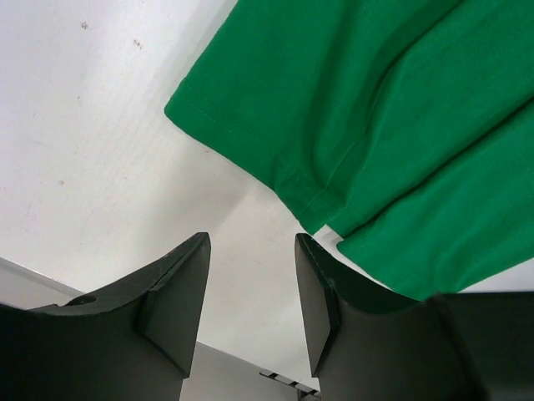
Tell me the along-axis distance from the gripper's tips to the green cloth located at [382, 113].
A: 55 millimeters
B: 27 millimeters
A: 55 millimeters
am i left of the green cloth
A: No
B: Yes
B: Yes
